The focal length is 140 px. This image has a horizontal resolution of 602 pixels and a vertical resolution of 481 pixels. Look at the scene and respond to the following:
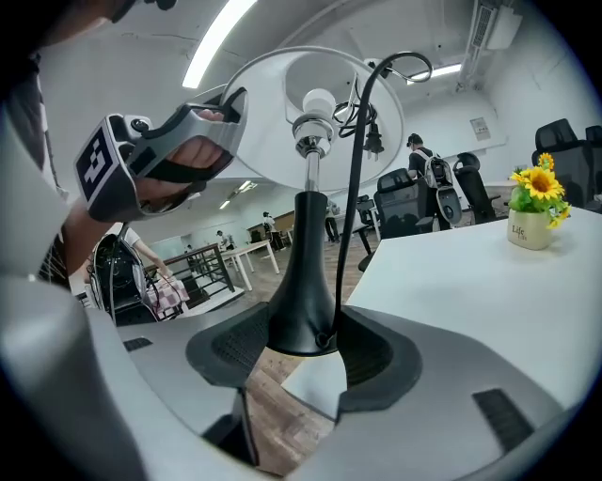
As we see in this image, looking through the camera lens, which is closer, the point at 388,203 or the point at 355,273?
the point at 388,203

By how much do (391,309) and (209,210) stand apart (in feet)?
17.12

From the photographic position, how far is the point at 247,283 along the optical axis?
2.37m

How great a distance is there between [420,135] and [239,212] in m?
5.43

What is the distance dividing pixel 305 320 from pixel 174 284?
1.40 meters

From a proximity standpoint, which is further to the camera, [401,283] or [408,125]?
[408,125]

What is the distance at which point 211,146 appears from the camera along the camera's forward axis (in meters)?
0.09

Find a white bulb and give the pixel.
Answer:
[318, 103]

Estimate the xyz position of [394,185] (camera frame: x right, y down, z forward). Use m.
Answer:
(0.806, -0.460, 1.090)

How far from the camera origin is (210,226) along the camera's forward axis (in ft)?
13.71

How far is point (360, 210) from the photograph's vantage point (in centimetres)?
327.1

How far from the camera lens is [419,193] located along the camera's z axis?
0.94m

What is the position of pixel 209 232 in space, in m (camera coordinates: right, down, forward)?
(-3.035, -0.172, 4.157)

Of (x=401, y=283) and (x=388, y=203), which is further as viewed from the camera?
(x=388, y=203)

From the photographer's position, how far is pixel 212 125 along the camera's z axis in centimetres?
6.7

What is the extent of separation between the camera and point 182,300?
931 millimetres

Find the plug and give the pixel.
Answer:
(372, 139)

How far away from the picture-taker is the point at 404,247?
1.354ft

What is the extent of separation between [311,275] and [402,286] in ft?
0.82
